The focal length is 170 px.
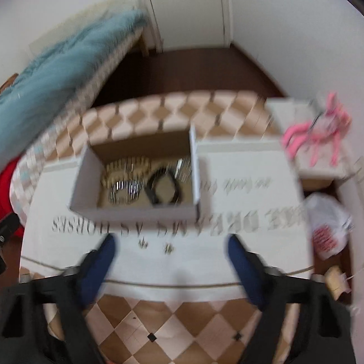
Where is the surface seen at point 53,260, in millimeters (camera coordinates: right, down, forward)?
(-241, 146, 232)

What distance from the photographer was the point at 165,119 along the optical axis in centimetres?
36.1

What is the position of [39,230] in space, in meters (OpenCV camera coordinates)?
(-0.304, 0.101, 0.264)

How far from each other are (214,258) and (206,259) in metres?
0.010

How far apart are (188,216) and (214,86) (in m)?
1.242

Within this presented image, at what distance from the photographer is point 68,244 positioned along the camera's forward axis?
0.810 feet

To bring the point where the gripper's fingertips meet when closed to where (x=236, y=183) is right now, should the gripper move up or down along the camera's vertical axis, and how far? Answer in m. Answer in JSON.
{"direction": "up", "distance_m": 0.040}

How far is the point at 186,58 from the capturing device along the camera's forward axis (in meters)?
1.493

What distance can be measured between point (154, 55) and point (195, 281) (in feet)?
7.359

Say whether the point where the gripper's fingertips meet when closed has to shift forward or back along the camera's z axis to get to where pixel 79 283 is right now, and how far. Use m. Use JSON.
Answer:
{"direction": "back", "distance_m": 0.066}

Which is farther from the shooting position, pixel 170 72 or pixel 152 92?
pixel 170 72

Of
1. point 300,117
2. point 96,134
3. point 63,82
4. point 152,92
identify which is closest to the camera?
point 96,134

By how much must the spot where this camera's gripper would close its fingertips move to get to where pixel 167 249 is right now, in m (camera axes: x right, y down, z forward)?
(-0.013, 0.054, 0.105)

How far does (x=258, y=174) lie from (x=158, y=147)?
17.5 centimetres

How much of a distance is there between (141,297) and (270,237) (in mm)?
206

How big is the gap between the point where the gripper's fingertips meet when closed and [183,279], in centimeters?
12.2

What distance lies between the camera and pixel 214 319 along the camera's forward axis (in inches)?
6.93

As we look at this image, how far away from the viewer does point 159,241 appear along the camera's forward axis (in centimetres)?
24.0

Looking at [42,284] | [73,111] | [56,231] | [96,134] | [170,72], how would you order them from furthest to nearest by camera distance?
[170,72] > [73,111] > [96,134] > [56,231] > [42,284]

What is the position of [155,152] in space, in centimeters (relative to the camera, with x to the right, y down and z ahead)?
(-4.4, -5.1, 28.9)

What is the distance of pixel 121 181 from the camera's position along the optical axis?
0.958ft

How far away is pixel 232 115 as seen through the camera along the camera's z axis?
0.347 m

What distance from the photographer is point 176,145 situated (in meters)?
0.278

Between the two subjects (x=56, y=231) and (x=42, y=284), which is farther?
(x=56, y=231)

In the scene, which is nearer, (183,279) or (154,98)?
(183,279)

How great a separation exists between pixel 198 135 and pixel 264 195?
0.165 meters

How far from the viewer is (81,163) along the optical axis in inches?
9.44
